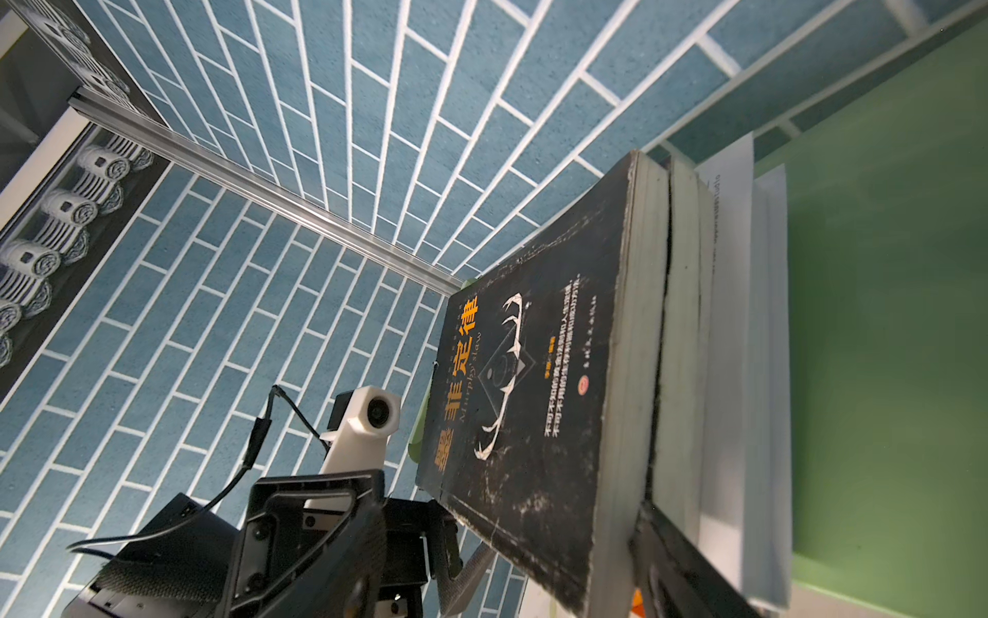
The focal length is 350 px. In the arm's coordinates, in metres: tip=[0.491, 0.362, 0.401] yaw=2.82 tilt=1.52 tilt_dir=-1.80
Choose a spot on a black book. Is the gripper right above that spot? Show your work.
Black book: at (540, 417)
Going straight down, the gripper lands at: (572, 549)
Offset right in the picture ≈ -0.002 m
Offset up in the picture ≈ 0.048 m
Picture right, in the arm's axes = (cos(yaw), sin(yaw)) = (cos(2.82), sin(2.82)) = (-0.949, 0.316)
Picture up, in the arm's axes = (-sin(yaw), cos(yaw)) = (-0.316, -0.949)
Move = offset right · picture right + offset up · picture up = -0.002 · (-0.949, 0.316) + 0.048 · (-0.316, -0.949) = (-0.013, -0.046) m
New position = tip + move = (0.491, 0.362) + (-0.013, -0.046) = (0.478, 0.316) m
Distance to move = √((-0.013)² + (-0.046)²) = 0.048 m
Lined up (within 0.02 m)? 0.048 ≥ 0.02, so no
